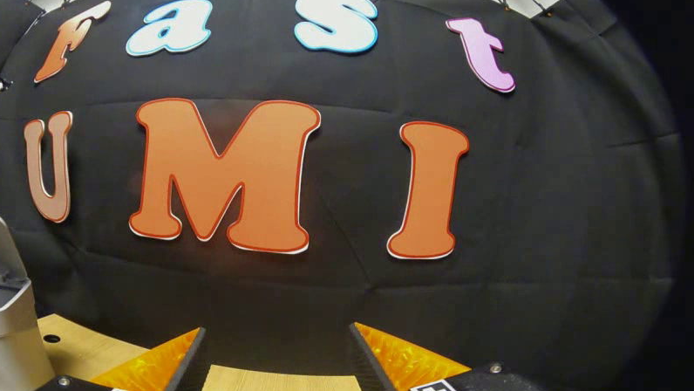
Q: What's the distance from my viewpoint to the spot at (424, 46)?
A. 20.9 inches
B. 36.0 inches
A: A
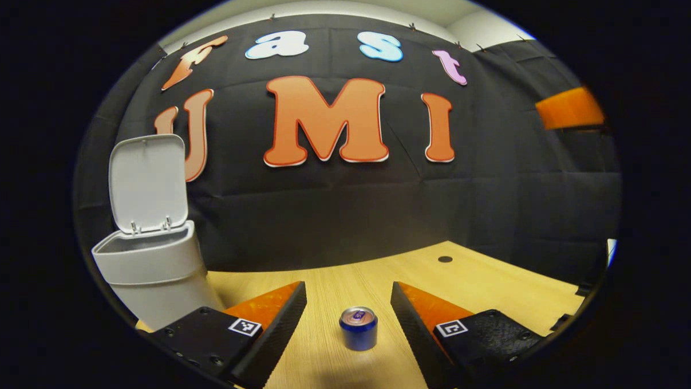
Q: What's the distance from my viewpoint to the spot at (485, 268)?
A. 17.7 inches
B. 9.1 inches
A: A
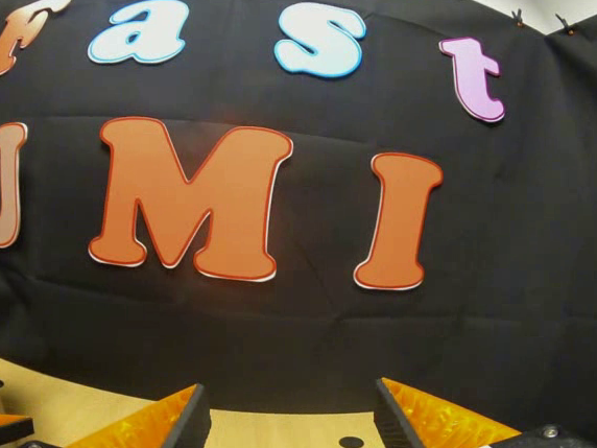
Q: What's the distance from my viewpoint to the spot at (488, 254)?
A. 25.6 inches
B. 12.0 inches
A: A
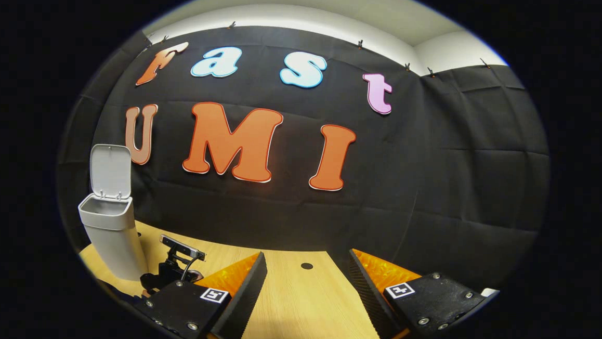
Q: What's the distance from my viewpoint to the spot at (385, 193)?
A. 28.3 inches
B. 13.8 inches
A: A
